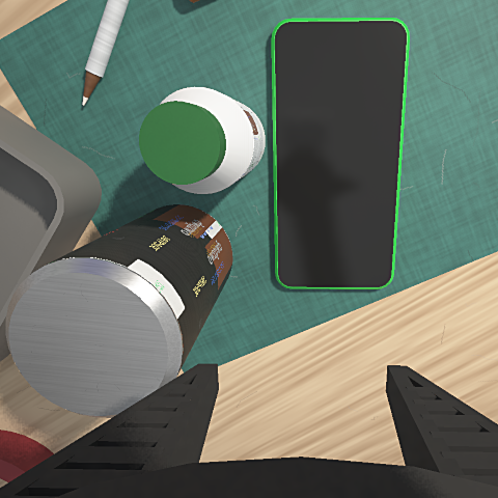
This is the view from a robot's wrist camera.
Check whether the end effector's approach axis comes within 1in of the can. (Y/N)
N.
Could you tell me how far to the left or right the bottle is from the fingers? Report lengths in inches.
Something like 1.5in left.
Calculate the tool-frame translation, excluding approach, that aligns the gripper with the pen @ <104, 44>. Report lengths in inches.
That's 4.3in left and 4.2in up.
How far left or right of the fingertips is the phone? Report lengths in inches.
0.8in right or so.
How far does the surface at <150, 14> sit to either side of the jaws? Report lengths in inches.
Close to 3.4in left.
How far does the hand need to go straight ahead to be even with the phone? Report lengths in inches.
It's 6.2in.
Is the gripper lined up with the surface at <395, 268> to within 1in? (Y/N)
N.
